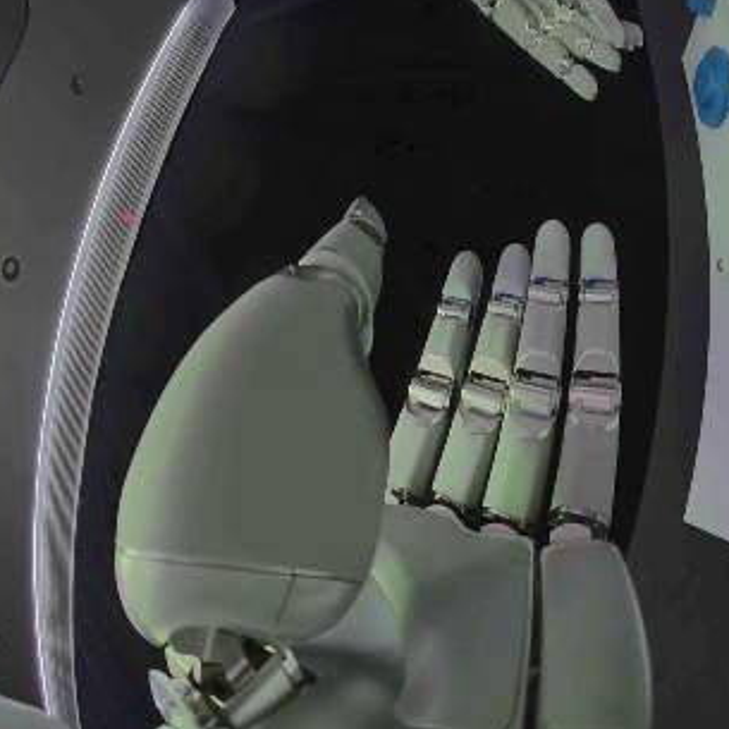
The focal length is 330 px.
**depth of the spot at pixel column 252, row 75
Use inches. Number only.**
35.4

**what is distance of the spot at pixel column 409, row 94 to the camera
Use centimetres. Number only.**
65.5

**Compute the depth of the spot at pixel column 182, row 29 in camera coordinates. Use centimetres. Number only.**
94.5

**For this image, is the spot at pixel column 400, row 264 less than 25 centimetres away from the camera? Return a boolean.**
False

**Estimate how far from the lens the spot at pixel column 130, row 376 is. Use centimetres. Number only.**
89.3

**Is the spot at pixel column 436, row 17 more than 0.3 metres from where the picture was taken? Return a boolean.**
True

